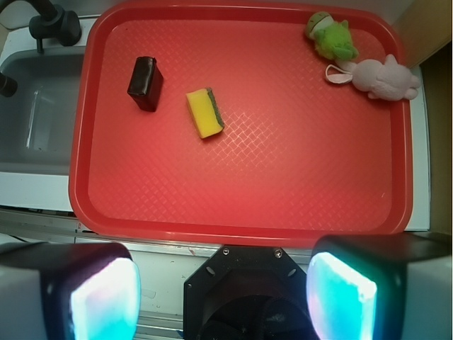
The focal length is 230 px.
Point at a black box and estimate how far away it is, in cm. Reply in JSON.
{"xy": [145, 83], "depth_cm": 26.6}
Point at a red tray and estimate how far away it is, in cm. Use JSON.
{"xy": [240, 227], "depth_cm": 28.2}
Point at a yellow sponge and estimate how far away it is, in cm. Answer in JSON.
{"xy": [205, 112], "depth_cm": 27.0}
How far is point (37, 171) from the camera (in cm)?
31.4
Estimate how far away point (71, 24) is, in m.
0.30
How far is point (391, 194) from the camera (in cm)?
27.9
